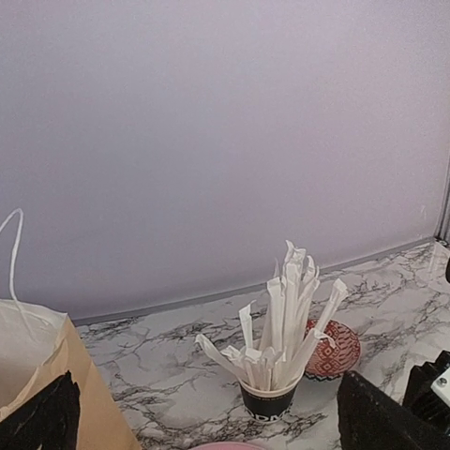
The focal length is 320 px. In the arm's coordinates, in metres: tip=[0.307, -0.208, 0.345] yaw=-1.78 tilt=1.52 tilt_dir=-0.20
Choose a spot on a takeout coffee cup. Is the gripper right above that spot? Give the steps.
Takeout coffee cup: at (266, 407)
Where the gripper would land: below the picture
Error right in the picture: about 0.052 m
Error up in the picture: about 0.152 m
Picture right, in the arm's axes = (cos(yaw), sin(yaw)) = (cos(-1.78), sin(-1.78)) = (-0.208, -0.978)
Picture up, in the arm's axes = (-sin(yaw), cos(yaw)) = (0.978, -0.208)
Move = error right * picture right + error up * picture up = 0.052 * (-0.208, -0.978) + 0.152 * (0.978, -0.208) = (0.138, -0.082) m
Goal = tip + move = (0.307, -0.208) + (0.138, -0.082) = (0.445, -0.290) m
Length of the move = sqrt(0.138^2 + (-0.082)^2) = 0.161 m
Lined up (within 0.02 m)? 0.161 >= 0.02, so no
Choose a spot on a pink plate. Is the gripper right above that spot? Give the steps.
Pink plate: at (328, 363)
Where the gripper would land: below the picture
Error right in the picture: about 0.169 m
Error up in the picture: about 0.249 m
Picture right, in the arm's axes = (cos(yaw), sin(yaw)) = (cos(-1.78), sin(-1.78)) = (-0.208, -0.978)
Picture up, in the arm's axes = (-sin(yaw), cos(yaw)) = (0.978, -0.208)
Move = error right * picture right + error up * picture up = 0.169 * (-0.208, -0.978) + 0.249 * (0.978, -0.208) = (0.208, -0.217) m
Goal = tip + move = (0.307, -0.208) + (0.208, -0.217) = (0.515, -0.425) m
Length of the move = sqrt(0.208^2 + (-0.217)^2) = 0.301 m
Lined up (within 0.02 m)? 0.301 >= 0.02, so no
